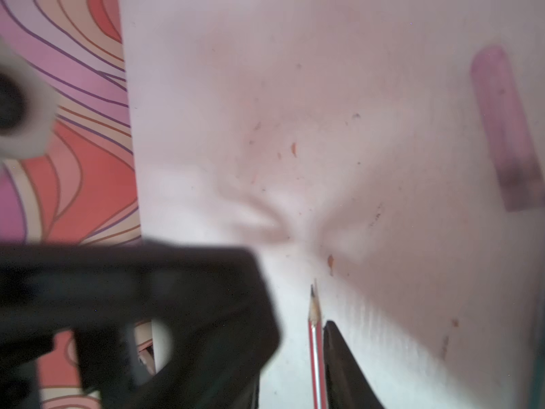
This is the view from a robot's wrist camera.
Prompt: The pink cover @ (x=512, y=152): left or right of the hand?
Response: right

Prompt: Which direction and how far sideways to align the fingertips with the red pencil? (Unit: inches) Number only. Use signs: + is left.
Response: -0.4

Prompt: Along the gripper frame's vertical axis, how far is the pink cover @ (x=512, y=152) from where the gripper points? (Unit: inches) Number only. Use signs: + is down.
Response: -2.7

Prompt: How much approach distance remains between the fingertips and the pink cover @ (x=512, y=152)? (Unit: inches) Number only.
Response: 0.5

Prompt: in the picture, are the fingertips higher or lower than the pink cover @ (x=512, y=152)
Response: lower

